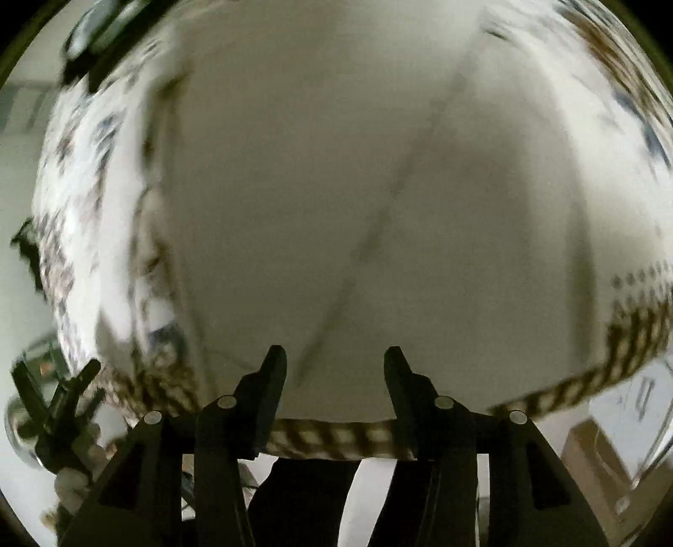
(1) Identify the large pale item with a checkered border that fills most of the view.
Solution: It is a piece of fabric, pale in the middle with a brown-and-cream checkered edge.
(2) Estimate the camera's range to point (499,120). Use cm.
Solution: 11.9 centimetres
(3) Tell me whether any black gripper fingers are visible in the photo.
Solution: Yes, they are visible.
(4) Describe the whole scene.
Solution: A large pale piece of fabric with patterned sides and a brown checkered border fills most of the view. Black gripper fingers reach in from the bottom, with another dark gripper-like part at the lower left. Blurry clutter, including white and brown box-like shapes at the lower right, surrounds the fabric.
